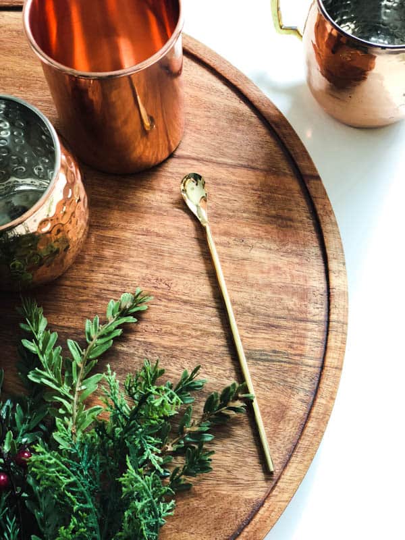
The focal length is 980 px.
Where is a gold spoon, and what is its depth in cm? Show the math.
Location: (200, 211)
Edges: (190, 173), (273, 470)
Apparent size = sqrt((273 - 190)^2 + (470 - 173)^2) = 308 px
Actual size ≈ 17.8 cm
Distance = focal length * actual size / apparent size = 980 * 17.8 / 308 = 56.6 cm
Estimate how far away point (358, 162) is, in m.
0.619
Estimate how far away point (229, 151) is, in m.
0.581
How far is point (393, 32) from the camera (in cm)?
61.9
